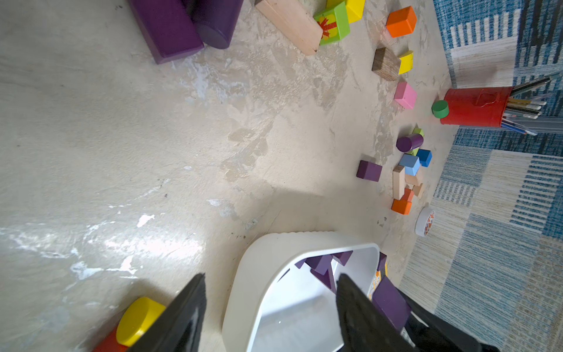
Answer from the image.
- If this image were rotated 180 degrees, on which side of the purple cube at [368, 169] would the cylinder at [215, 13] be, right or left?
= right
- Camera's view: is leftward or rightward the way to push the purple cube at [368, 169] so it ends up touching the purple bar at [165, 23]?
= leftward
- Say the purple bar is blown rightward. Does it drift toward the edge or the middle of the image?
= the middle
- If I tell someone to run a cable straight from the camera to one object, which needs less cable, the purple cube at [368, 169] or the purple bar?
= the purple bar
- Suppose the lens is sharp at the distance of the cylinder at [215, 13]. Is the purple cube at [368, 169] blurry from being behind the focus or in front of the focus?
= behind the focus
